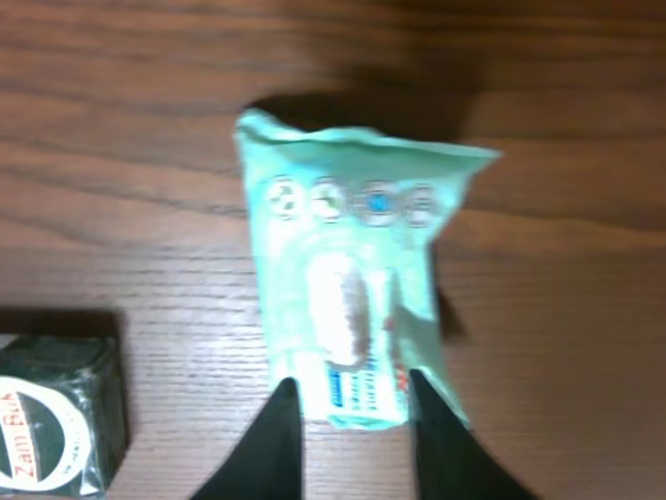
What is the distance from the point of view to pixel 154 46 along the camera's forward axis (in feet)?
0.496

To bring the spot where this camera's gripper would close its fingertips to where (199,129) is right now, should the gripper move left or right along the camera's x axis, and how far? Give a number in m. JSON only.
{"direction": "left", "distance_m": 0.049}

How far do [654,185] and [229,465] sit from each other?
18.7 centimetres

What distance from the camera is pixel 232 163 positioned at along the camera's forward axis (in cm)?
16.5

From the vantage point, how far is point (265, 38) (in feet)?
0.497

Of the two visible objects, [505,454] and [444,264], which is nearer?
[444,264]

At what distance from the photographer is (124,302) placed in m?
0.183

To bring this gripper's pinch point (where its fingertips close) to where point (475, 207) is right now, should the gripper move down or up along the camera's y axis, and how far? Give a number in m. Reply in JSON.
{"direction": "up", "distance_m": 0.051}

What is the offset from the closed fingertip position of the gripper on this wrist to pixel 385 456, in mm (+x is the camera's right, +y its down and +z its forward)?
(23, 64, 120)

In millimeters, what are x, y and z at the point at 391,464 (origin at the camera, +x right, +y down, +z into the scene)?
(29, 103, 216)

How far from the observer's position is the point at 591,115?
16.3cm

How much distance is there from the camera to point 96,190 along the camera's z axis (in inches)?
6.59

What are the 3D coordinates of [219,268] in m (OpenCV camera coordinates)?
(-0.045, 0.007, 0.179)

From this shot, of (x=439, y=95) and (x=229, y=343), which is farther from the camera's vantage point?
(x=229, y=343)

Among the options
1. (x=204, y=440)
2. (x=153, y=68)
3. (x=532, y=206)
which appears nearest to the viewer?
(x=153, y=68)

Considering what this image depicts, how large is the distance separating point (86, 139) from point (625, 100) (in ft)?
0.642

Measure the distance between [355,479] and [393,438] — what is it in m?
0.030

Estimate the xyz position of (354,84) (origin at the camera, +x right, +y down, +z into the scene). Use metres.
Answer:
(0.008, -0.058, 0.157)

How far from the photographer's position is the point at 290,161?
143 millimetres

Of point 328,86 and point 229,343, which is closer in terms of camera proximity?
point 328,86

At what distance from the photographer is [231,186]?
0.551ft

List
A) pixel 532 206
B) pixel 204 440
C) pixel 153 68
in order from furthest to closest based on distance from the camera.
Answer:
pixel 204 440 → pixel 532 206 → pixel 153 68

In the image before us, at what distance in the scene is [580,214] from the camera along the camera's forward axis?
0.176 meters

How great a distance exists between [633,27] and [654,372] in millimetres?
150

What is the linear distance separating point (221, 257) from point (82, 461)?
9.9 cm

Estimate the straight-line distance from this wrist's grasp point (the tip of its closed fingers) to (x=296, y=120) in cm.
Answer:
10.5

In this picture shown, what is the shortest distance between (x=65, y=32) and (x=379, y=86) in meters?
0.106
